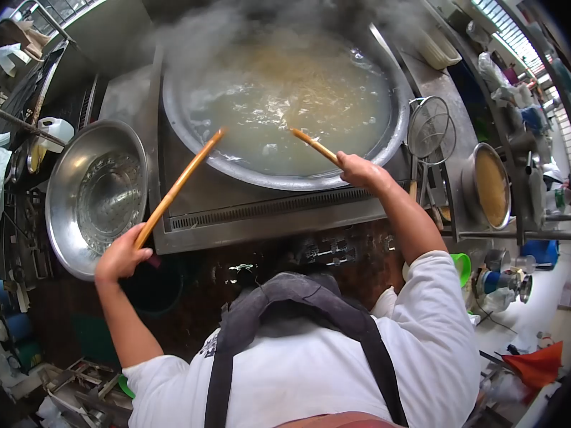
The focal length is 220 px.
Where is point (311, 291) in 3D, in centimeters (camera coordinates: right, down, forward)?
(4.8, 14.0, 38.2)

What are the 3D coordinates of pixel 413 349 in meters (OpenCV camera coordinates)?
(0.147, 0.150, 0.181)

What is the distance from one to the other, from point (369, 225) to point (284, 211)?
105.1 centimetres

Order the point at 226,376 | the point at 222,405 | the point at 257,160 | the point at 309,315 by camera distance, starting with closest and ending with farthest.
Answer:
the point at 222,405 < the point at 226,376 < the point at 309,315 < the point at 257,160

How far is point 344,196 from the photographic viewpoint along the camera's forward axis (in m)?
0.744

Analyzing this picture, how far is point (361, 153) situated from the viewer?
69.2 centimetres

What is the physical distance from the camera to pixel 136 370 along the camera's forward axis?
0.243 meters

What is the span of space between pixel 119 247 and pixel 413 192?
885 mm

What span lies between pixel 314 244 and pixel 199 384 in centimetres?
134.9

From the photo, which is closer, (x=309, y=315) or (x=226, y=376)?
(x=226, y=376)

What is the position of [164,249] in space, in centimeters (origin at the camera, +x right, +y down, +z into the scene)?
(-41.7, 12.2, 67.4)

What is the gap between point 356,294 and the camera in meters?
1.555

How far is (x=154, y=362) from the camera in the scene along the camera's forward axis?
260 mm

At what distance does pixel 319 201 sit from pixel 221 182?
1.239ft

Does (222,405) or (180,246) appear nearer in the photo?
(222,405)

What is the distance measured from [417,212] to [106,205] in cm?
109.2

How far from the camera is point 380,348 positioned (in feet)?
0.651

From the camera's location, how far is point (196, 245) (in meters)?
0.690

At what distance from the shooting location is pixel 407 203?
0.393m

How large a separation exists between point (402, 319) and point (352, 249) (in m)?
1.316

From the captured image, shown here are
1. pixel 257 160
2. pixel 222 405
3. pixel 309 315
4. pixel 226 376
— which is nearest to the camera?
pixel 222 405

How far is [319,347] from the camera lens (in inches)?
8.83

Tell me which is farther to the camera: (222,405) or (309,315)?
(309,315)
